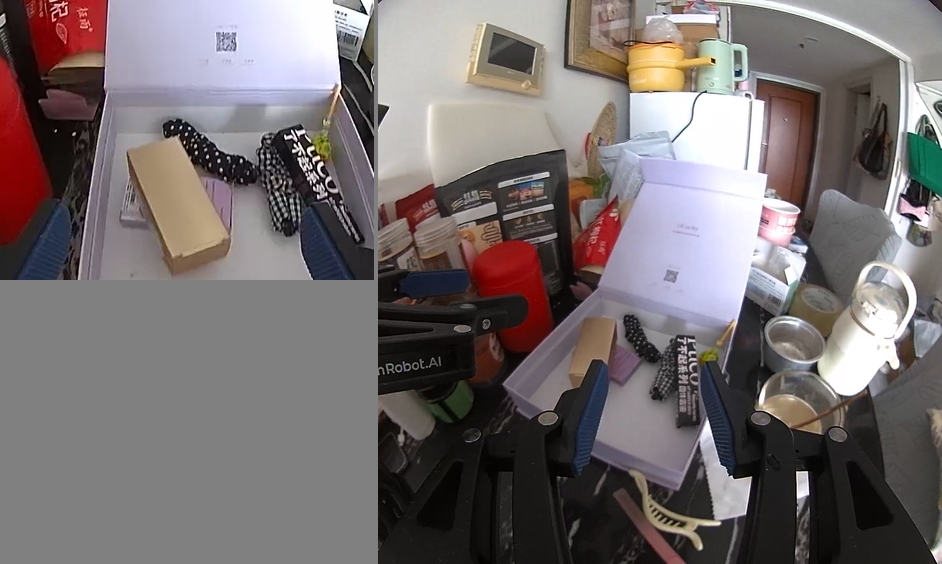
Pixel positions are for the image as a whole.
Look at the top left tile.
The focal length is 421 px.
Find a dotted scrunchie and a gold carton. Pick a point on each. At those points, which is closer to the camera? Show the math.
Dotted scrunchie: pixel (211, 153), depth ~ 36.6 cm
Gold carton: pixel (184, 208), depth ~ 29.2 cm
Comparison: 29.2 < 36.6
Answer: gold carton
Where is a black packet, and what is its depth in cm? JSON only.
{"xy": [313, 174], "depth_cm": 33.1}
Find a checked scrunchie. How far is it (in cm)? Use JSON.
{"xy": [276, 188], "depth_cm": 34.4}
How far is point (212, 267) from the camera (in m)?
0.31
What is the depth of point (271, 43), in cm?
39.0
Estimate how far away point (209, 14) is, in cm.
39.4
